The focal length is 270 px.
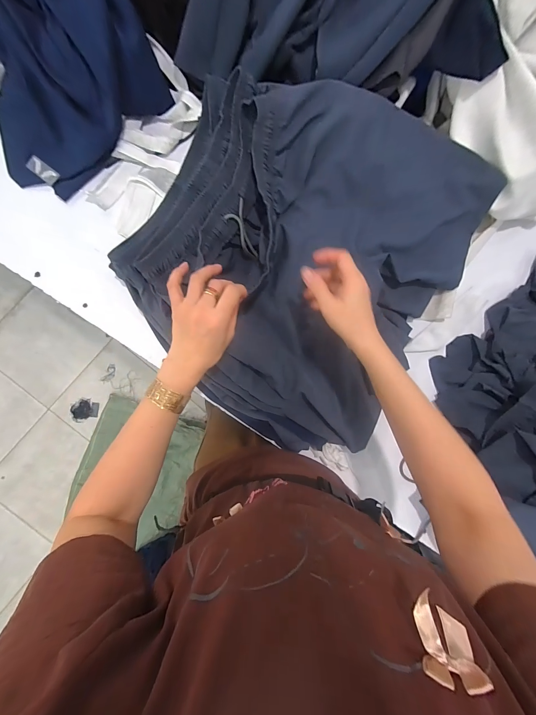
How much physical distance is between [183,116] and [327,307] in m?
0.479

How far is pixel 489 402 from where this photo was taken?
46.3 centimetres

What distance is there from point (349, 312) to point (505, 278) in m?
0.467

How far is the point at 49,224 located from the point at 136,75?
0.942 ft

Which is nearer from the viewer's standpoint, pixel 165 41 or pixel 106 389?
pixel 165 41

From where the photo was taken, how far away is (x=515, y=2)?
14.33 inches

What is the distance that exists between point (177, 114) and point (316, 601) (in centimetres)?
71.5

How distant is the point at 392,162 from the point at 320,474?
0.511m

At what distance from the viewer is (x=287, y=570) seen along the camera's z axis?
0.627 feet

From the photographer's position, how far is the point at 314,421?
45.3cm

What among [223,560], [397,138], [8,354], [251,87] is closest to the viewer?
[223,560]

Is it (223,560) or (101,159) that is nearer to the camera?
(223,560)

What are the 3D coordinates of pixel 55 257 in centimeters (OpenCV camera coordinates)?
(-37.8, -17.8, 48.6)

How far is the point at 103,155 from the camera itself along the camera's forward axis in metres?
0.477

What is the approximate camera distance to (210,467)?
1.486 feet

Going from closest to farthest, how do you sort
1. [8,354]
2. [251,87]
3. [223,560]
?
[223,560], [251,87], [8,354]

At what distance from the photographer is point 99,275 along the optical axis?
1.634ft

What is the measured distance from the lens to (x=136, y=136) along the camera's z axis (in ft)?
1.590

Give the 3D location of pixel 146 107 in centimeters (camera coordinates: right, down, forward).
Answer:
(-21.1, -43.2, 47.3)

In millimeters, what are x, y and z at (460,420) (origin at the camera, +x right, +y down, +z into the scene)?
(341, 112, 484)

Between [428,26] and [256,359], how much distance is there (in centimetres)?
56.0

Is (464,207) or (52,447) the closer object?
(464,207)

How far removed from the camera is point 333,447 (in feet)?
1.627
